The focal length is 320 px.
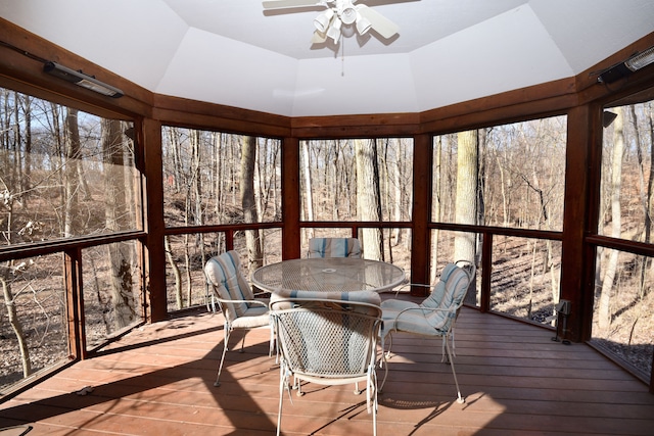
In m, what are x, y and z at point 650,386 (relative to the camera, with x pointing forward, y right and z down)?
(2.38, 2.41, 1.26)

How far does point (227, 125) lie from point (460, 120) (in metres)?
2.97

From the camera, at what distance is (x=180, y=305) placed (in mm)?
4566

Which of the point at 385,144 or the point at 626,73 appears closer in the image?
the point at 626,73

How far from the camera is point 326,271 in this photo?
289 centimetres

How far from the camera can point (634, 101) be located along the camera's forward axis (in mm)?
2650

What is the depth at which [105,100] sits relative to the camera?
2.97m

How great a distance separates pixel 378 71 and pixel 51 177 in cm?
364

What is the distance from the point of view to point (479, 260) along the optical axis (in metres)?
4.16

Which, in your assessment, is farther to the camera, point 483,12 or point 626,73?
point 483,12

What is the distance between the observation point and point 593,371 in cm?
267

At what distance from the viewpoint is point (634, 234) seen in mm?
2617

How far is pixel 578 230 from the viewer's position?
3148 millimetres

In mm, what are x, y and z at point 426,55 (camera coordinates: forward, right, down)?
(3814, 1191, -1942)

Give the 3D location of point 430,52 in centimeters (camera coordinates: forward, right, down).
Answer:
(376, 122, -195)

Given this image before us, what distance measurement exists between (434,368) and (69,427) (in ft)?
8.68

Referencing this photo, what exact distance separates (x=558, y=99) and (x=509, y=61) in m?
0.62

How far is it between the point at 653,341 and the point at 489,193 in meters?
2.13

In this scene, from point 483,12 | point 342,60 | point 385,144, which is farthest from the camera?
point 385,144

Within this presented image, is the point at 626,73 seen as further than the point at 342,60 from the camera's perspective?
No

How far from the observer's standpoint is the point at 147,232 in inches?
142

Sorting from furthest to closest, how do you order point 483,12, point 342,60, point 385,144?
point 385,144 > point 342,60 > point 483,12

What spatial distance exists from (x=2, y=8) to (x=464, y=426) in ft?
12.9
